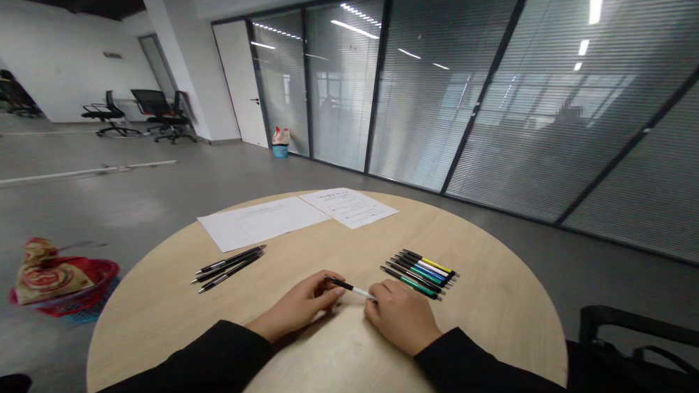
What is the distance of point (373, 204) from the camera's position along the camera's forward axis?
2.573 feet

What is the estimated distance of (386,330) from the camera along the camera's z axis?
0.293 metres

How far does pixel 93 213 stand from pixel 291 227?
2.511 meters

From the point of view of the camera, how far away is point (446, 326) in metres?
0.342

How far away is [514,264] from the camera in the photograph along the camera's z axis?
505 mm

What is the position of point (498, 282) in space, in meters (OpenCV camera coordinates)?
(0.325, 0.248, 0.447)

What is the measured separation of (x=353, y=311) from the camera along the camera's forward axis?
1.209ft

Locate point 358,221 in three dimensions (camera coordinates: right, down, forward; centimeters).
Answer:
(2.8, 10.3, 66.8)

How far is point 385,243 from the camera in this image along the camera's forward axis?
1.840 ft

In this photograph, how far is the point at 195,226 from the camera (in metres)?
0.602

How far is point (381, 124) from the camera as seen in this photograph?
289.6cm

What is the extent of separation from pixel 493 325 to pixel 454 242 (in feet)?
0.892

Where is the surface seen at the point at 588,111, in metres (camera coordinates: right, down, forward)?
(6.010, -2.818, 5.556)

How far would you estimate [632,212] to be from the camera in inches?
71.53
